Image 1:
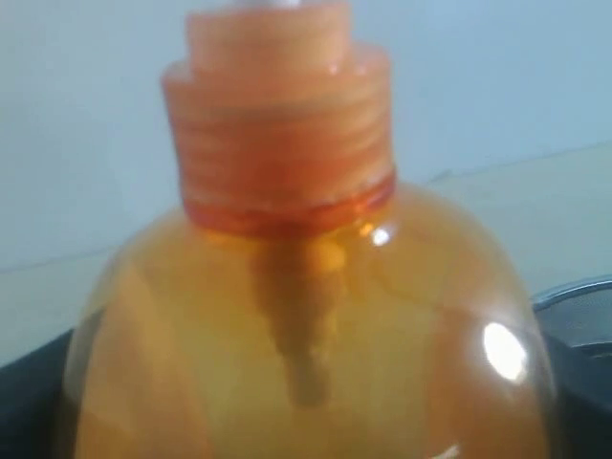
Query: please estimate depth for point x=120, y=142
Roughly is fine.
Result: About 18 inches
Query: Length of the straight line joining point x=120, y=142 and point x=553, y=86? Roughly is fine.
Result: About 18 inches
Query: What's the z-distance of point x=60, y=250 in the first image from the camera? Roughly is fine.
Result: About 20 inches
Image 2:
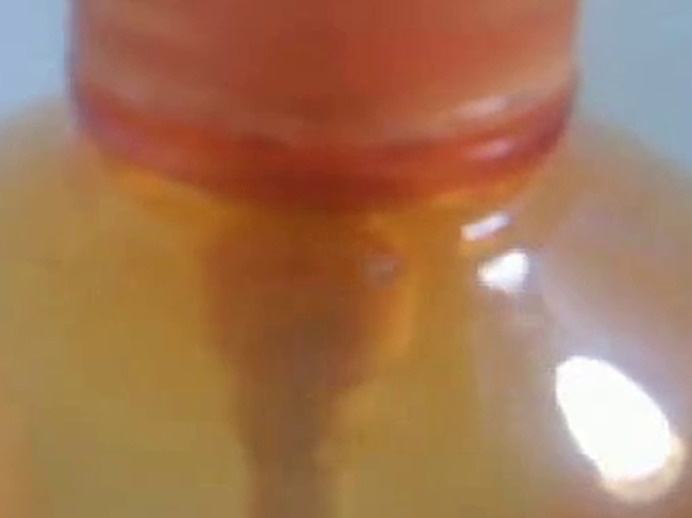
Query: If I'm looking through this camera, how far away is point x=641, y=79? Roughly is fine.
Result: About 17 inches
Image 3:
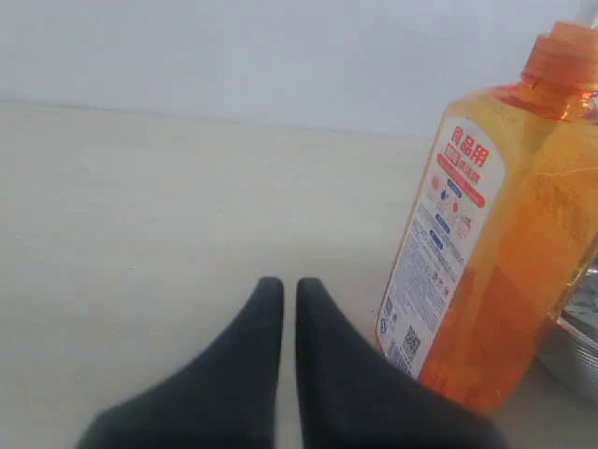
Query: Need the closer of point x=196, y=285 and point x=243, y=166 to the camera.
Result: Point x=196, y=285
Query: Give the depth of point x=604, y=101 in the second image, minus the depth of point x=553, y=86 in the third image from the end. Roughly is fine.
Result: -3 inches
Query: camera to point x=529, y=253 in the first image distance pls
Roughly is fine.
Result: About 15 inches
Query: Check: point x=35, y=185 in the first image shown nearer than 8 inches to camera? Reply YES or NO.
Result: NO
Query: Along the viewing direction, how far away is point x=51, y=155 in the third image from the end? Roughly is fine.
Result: About 18 inches
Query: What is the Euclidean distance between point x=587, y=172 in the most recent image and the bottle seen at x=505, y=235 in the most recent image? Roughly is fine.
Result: About 2 inches
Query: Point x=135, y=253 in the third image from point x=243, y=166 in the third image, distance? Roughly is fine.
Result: About 8 inches
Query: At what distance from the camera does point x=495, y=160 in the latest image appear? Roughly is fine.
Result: About 9 inches
